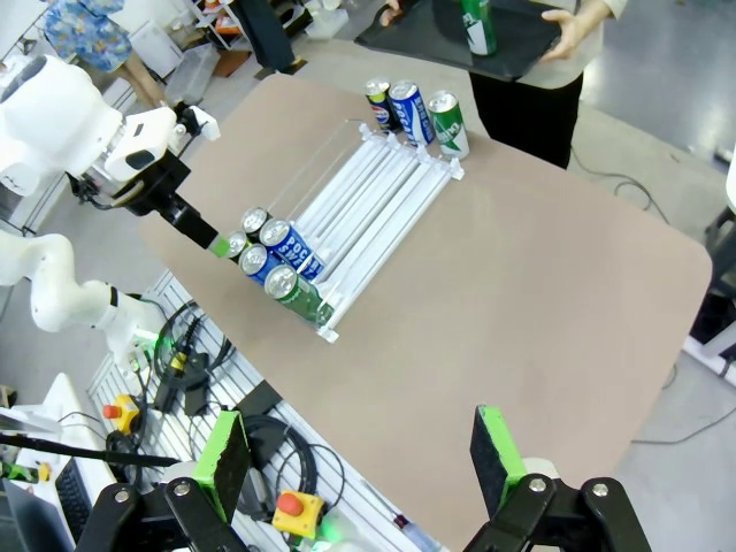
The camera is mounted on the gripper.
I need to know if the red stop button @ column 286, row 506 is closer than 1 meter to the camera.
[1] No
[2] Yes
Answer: 2
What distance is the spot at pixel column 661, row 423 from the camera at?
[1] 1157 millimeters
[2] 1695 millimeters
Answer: 1
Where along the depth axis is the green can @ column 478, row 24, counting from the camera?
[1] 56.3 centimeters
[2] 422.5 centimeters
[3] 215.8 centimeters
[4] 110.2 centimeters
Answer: 1
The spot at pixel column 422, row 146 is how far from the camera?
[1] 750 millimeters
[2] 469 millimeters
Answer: 1
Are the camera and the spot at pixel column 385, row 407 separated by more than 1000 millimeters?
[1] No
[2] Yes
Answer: 1
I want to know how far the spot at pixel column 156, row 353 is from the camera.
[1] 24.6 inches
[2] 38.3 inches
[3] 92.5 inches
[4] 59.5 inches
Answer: 2
